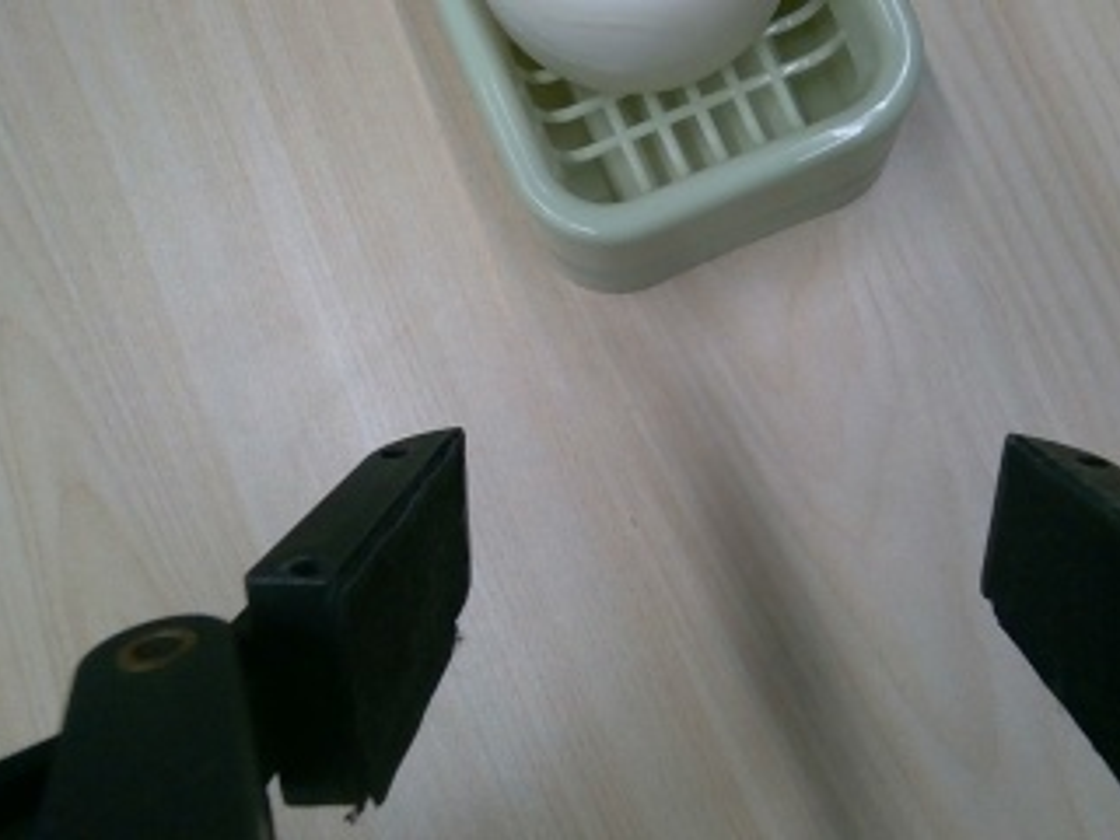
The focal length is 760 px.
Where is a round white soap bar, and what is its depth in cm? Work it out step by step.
Location: (624, 43)
Edge pixels: (523, 47), (747, 47)
Span in pixels = 747 - 523 = 224 px
Actual span ≈ 4.3 cm
Distance = focal length · actual span / span in pixels = 760 · 4.3 / 224 = 14.6 cm
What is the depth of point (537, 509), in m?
0.17
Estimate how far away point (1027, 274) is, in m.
0.17
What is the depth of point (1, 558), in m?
0.18
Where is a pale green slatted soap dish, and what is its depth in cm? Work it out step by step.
Location: (607, 152)
Edge pixels: (498, 145), (890, 145)
Span in pixels = 890 - 498 = 392 px
Actual span ≈ 7.6 cm
Distance = focal length · actual span / span in pixels = 760 · 7.6 / 392 = 14.7 cm
